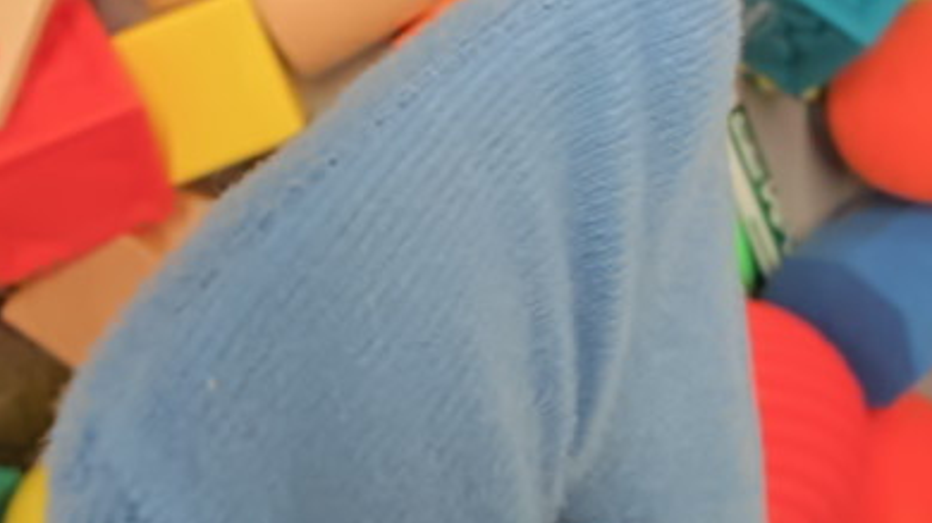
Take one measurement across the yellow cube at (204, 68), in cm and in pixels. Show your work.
True span ≈ 4.6 cm
Edge pixels: (179, 9), (243, 158)
Span in the image = √((243 − 179)² + (158 − 9)²) = 162 px
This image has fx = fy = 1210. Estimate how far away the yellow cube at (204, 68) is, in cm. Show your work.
Distance from the camera = focal length × true span / span in the image = 1210 × 4.6 / 162 = 34.4 cm
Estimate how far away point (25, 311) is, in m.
0.361
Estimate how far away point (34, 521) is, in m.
0.377
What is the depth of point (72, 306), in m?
0.361
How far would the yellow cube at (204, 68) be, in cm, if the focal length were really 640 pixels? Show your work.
Distance from the camera = focal length × true span / span in the image = 640 × 4.6 / 162 = 18.2 cm
